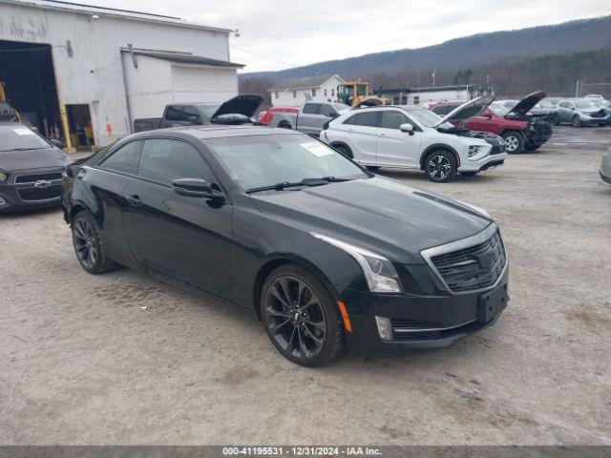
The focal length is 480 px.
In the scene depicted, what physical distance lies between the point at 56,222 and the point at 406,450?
279 inches

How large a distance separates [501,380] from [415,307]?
0.81 m

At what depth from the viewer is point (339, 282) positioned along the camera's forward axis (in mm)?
2969

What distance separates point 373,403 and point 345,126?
9815mm

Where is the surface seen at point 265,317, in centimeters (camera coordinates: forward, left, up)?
(347, 29, -65)

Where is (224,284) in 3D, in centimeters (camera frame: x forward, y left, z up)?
(369, 63, -43)

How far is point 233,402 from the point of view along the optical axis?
2947 mm

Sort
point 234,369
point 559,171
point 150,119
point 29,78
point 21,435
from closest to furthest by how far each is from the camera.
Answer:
point 21,435 < point 234,369 < point 559,171 < point 150,119 < point 29,78

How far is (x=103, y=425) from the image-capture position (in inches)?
109

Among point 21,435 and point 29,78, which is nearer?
point 21,435

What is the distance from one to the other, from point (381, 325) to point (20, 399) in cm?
234

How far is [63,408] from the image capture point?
2922mm

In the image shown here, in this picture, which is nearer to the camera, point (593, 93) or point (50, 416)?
point (50, 416)

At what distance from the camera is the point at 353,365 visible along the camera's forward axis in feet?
10.9

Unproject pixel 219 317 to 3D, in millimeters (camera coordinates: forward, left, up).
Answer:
(4125, 750, -767)

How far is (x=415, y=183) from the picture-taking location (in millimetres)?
10695

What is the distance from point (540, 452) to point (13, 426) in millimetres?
2931

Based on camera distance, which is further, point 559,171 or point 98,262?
point 559,171

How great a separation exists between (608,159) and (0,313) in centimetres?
955

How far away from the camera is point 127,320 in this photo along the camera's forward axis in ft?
13.4

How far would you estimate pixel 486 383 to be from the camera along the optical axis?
3.09 meters

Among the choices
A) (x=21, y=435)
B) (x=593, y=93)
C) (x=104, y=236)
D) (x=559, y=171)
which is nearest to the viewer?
(x=21, y=435)

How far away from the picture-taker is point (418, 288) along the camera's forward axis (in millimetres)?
2932
